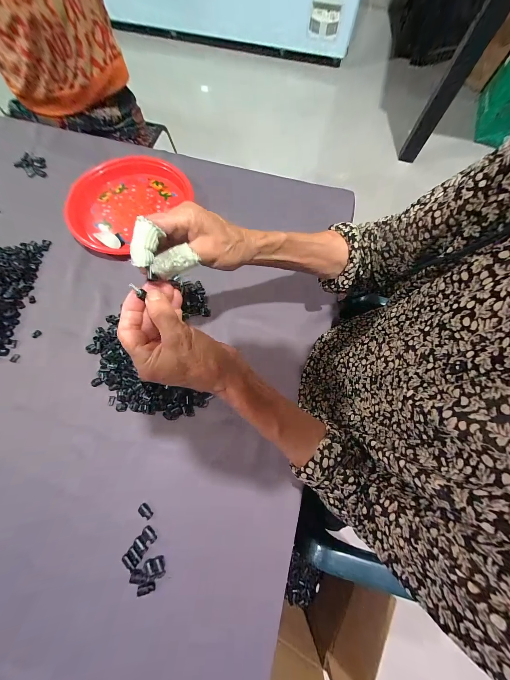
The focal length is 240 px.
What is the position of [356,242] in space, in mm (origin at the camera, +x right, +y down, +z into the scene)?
(132, -127, 312)

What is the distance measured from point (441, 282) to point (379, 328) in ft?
0.301

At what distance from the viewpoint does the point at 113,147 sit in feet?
1.769

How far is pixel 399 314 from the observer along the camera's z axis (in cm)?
28.7

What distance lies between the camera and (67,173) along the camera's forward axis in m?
0.529

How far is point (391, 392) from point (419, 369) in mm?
44

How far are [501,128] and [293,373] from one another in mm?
1931

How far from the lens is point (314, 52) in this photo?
151.4cm

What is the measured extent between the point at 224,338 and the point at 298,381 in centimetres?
14.6

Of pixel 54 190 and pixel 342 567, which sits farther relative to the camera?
pixel 54 190

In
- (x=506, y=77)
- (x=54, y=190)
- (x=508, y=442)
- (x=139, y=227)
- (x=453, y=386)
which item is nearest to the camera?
(x=508, y=442)

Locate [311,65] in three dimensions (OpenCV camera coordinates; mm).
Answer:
(368, -1796, 1567)

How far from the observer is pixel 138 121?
2.284ft

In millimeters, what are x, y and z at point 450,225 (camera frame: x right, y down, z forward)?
(192, -112, 235)

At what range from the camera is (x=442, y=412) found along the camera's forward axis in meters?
0.181

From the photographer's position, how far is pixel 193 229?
219 millimetres

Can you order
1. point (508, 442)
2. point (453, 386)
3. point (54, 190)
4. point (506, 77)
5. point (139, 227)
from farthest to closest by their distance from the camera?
point (506, 77)
point (54, 190)
point (139, 227)
point (453, 386)
point (508, 442)

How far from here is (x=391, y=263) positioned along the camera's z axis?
1.033ft

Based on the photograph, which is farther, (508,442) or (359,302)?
(359,302)

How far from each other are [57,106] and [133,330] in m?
0.748

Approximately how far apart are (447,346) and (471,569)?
15.0 centimetres

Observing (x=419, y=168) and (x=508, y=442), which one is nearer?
(x=508, y=442)

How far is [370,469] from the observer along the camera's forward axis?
246 millimetres
